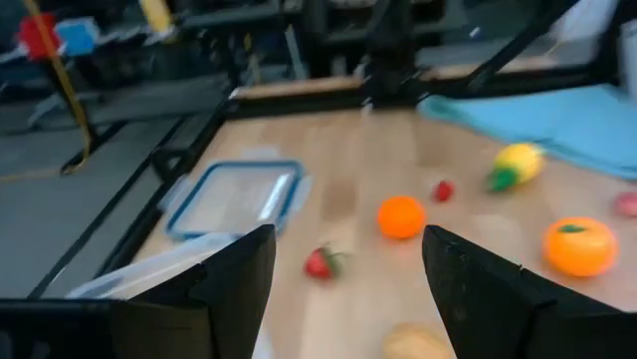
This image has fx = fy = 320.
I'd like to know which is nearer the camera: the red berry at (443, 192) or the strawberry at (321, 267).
Looks like the strawberry.
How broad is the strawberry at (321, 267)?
Just about 3.6 centimeters.
